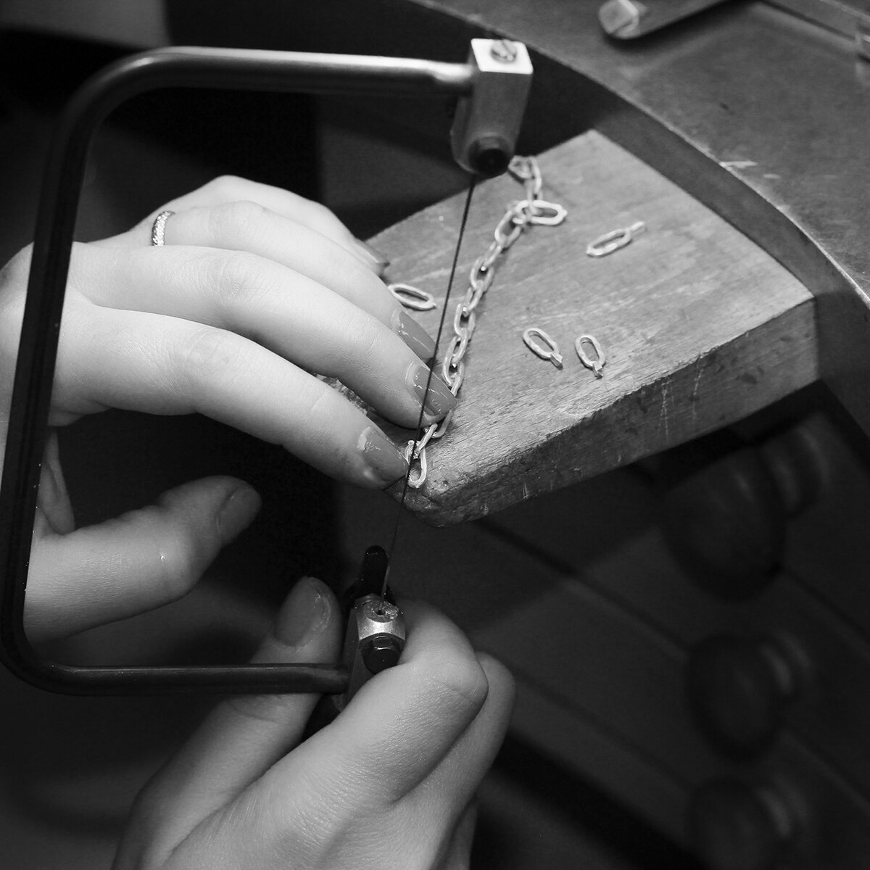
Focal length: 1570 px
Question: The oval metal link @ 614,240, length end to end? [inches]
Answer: Approx. 0.6 inches

